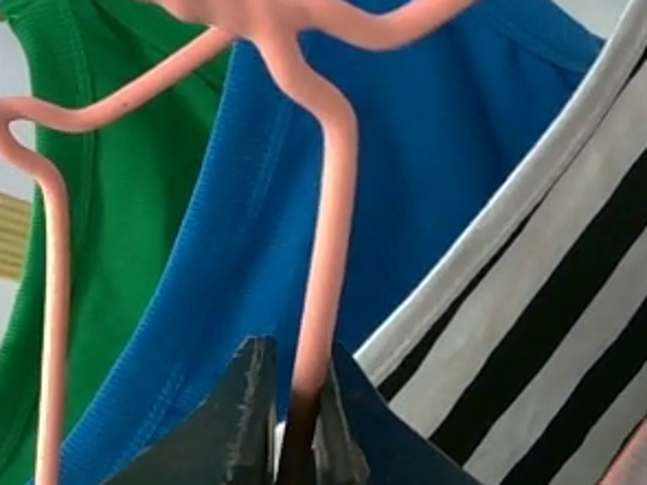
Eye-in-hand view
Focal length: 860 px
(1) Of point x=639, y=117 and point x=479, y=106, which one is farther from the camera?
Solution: Point x=479, y=106
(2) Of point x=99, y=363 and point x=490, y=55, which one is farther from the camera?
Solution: Point x=99, y=363
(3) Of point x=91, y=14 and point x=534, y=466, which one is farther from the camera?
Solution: Point x=91, y=14
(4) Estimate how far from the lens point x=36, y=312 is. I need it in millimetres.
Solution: 318 millimeters
